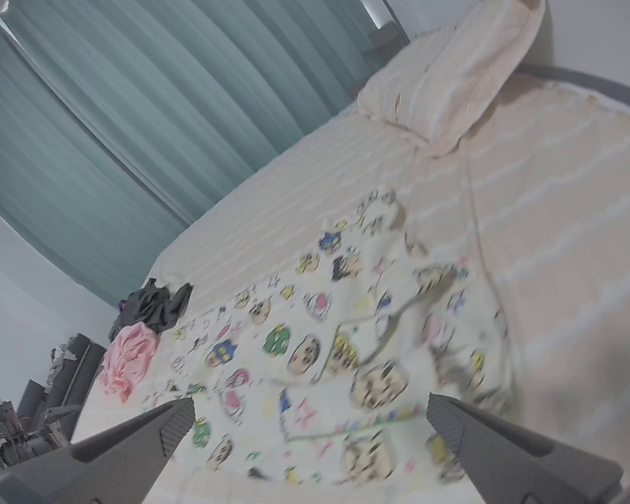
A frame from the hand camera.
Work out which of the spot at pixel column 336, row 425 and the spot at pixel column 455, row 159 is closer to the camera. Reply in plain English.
The spot at pixel column 336, row 425 is closest.
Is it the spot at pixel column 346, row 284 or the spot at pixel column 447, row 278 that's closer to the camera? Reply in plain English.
It's the spot at pixel column 447, row 278.
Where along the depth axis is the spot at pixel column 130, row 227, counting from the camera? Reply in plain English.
1656 mm.
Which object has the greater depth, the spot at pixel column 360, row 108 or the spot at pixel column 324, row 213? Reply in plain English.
The spot at pixel column 360, row 108 is the farther one.
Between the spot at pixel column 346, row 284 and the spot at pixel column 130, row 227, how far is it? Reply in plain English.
~2014 mm
